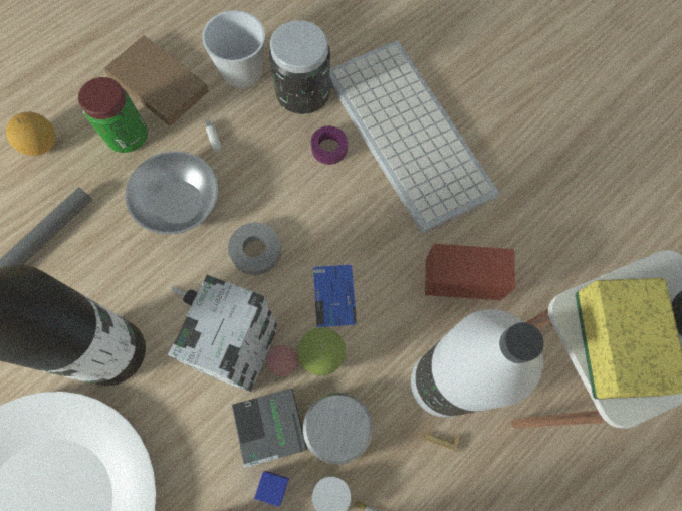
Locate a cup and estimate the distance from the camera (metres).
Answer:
[236, 44], 0.844 metres

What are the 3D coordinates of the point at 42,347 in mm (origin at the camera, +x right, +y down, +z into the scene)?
(-266, 83, 485)

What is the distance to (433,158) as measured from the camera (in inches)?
31.18

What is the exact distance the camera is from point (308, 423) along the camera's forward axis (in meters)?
0.650

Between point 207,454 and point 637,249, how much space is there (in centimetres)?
65.5

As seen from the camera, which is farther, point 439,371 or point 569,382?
point 569,382

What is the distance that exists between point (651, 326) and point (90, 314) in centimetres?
51.8

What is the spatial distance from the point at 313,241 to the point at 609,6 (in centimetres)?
64.8

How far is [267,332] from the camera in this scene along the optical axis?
0.661 metres

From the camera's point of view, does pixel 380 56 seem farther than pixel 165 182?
Yes

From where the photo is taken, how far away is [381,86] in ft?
2.725

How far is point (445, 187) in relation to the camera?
77.7cm

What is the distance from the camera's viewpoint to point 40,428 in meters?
0.668

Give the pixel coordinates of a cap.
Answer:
(330, 496)

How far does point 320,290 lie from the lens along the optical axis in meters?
0.740

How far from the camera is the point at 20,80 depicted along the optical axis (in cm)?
84.1

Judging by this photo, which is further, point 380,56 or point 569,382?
point 380,56

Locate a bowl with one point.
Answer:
[171,192]

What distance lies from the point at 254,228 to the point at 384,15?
429mm

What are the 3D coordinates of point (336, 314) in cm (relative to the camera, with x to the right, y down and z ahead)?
(-0.5, 8.1, 72.9)
